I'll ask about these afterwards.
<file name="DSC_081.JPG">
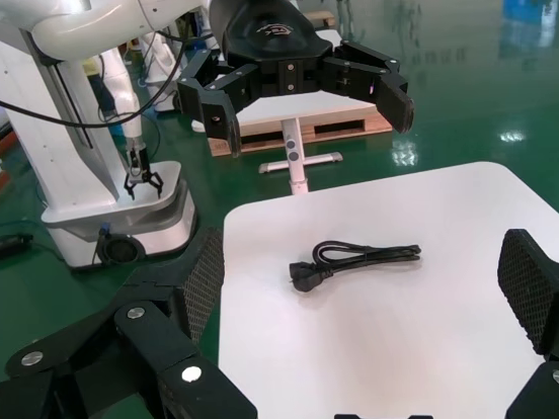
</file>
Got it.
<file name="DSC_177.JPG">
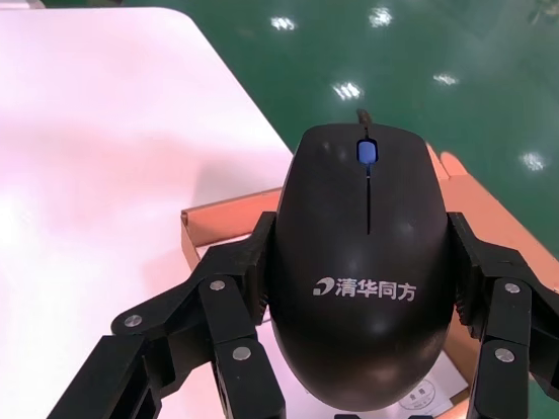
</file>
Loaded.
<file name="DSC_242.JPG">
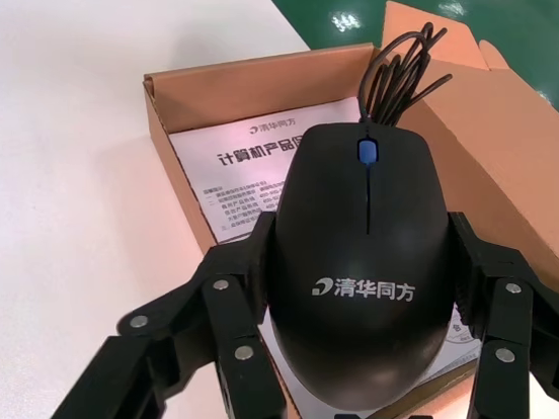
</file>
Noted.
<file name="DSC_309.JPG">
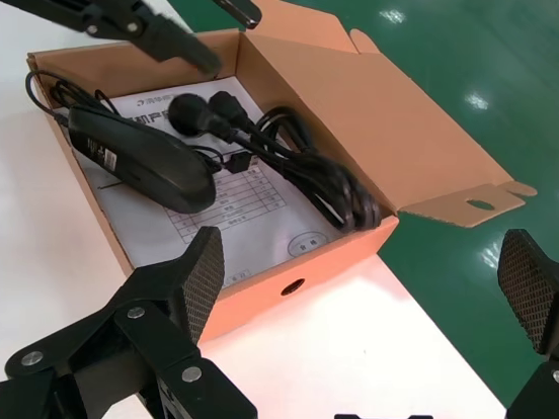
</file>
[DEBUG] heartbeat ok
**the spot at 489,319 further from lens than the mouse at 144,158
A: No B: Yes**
B: Yes

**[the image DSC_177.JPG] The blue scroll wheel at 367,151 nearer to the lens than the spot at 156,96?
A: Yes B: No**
A: Yes

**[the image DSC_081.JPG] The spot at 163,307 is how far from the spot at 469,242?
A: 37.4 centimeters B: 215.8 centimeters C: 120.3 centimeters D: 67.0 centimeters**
D: 67.0 centimeters

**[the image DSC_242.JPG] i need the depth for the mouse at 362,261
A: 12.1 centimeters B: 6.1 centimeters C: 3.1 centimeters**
A: 12.1 centimeters

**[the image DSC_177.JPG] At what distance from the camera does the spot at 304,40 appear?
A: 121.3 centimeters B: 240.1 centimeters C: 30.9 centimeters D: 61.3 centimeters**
B: 240.1 centimeters

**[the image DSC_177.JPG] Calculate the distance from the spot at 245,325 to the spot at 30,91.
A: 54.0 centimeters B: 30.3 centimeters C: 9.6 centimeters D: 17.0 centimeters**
A: 54.0 centimeters

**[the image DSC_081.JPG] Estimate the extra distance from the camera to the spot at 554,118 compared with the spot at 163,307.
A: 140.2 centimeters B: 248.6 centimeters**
B: 248.6 centimeters

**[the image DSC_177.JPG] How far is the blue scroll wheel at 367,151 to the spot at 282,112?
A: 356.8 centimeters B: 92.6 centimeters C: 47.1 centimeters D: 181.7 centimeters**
D: 181.7 centimeters

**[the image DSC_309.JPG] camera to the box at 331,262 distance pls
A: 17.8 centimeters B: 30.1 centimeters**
B: 30.1 centimeters

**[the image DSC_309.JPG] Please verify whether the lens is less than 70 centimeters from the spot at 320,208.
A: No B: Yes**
B: Yes

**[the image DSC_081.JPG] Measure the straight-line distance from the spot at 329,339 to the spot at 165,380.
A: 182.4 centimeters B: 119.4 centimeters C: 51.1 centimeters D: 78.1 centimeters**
C: 51.1 centimeters

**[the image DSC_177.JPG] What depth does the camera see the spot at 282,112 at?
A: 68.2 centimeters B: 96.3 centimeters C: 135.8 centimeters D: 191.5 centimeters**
D: 191.5 centimeters

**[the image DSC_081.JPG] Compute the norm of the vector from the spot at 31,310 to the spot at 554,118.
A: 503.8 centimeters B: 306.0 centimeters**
B: 306.0 centimeters

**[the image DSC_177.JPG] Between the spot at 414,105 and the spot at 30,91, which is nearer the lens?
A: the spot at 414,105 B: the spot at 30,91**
B: the spot at 30,91

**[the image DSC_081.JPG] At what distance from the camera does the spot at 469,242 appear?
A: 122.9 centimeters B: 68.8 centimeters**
B: 68.8 centimeters

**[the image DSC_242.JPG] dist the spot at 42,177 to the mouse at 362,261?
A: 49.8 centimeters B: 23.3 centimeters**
B: 23.3 centimeters

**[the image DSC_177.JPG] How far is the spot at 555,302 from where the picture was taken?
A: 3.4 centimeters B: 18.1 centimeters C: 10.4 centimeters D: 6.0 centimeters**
C: 10.4 centimeters

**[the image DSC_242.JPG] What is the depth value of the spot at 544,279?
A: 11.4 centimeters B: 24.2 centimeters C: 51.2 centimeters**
B: 24.2 centimeters

